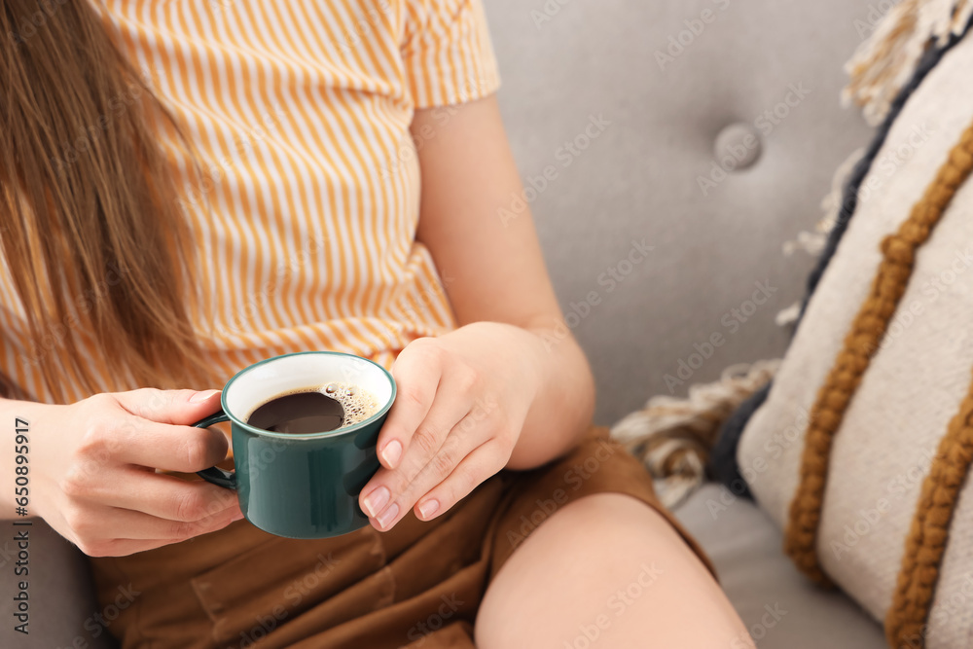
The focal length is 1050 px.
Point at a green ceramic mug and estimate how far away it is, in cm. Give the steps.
Pixel: (305, 460)
Edge pixels: (285, 534), (318, 351)
Span in the image = √((318 - 285)² + (534 - 351)²) = 186 px
Physical span ≈ 9.2 cm
Depth = focal length × physical span / span in the image = 1050 × 9.2 / 186 = 51.9 cm
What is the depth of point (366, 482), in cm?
53.1
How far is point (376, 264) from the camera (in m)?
0.748
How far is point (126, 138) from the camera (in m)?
0.631
